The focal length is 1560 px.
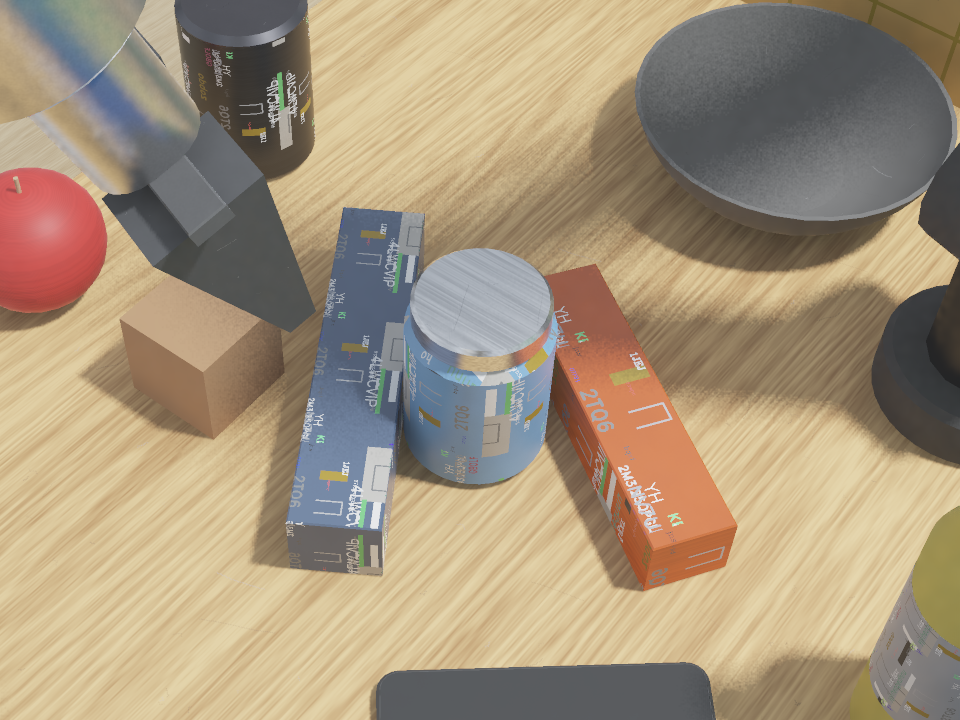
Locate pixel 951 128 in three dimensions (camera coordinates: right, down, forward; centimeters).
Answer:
(27.5, -13.5, 91.1)

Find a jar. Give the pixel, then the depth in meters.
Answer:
(478, 365), 0.727 meters

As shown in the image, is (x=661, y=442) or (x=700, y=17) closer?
(x=661, y=442)

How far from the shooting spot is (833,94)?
0.98 metres

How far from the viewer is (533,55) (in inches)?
40.10

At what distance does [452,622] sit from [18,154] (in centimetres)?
127.1

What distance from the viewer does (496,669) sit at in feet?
2.40

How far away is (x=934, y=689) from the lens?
653 mm

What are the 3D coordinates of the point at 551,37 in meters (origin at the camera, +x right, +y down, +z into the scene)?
(0.047, -0.213, 1.031)

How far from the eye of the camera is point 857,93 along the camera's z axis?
97.6 centimetres

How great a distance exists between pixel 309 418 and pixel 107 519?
114mm

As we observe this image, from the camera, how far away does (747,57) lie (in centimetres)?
98.5

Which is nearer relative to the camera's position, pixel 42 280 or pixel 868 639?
pixel 868 639

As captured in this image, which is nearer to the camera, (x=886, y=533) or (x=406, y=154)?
(x=886, y=533)

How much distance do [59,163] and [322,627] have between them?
4.012ft

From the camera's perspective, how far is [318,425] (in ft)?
2.53

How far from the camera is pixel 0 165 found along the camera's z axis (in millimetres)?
1834

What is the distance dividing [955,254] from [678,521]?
18.8cm
